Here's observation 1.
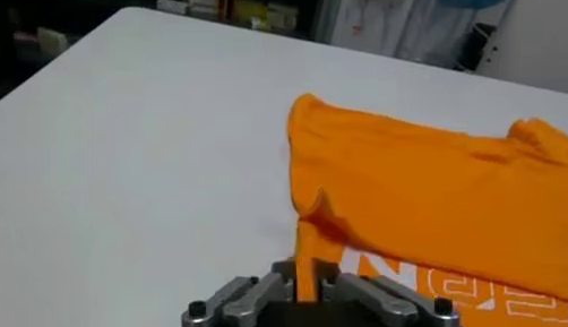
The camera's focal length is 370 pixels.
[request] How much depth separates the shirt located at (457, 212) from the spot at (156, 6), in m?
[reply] 1.358m
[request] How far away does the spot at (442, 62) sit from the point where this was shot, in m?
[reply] 2.069m
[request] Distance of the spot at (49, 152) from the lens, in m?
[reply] 0.325m
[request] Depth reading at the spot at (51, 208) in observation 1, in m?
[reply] 0.276m
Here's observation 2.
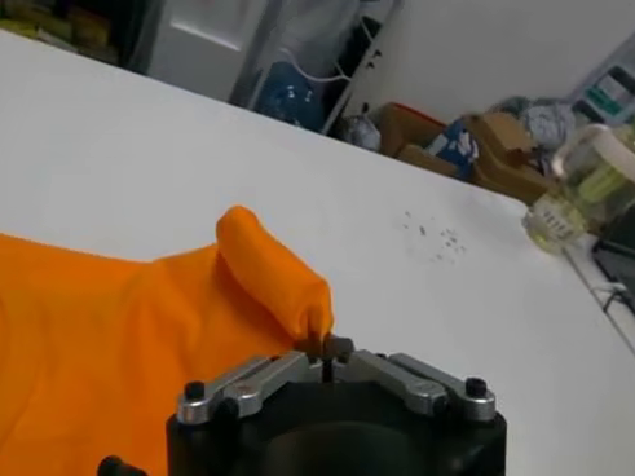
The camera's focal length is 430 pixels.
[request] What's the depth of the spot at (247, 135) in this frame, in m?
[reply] 0.519m
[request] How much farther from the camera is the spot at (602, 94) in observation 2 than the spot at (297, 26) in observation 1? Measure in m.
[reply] 0.382m
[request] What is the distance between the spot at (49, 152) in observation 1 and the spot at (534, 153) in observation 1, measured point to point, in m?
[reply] 0.557m
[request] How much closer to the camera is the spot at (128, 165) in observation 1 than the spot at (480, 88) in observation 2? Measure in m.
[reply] 1.870m
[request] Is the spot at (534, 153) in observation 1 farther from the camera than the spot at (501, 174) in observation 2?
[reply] nope
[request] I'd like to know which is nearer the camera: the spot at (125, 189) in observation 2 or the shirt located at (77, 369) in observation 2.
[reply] the shirt located at (77, 369) in observation 2
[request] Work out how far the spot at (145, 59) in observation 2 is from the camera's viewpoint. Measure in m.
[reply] 1.478m
